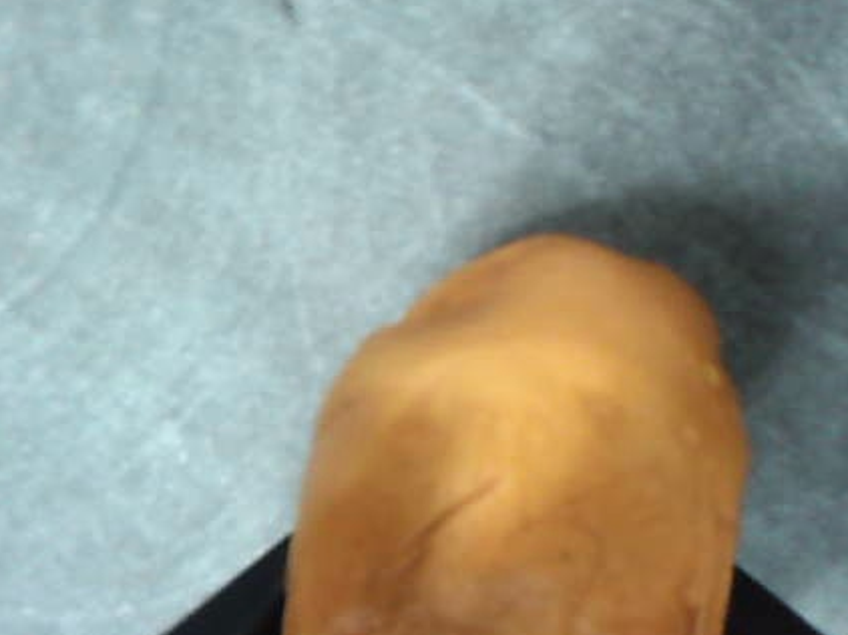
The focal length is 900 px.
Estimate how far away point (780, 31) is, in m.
0.11
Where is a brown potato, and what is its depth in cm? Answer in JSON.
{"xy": [513, 559], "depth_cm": 8.2}
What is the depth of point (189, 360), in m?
0.14
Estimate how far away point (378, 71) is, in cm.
12.4
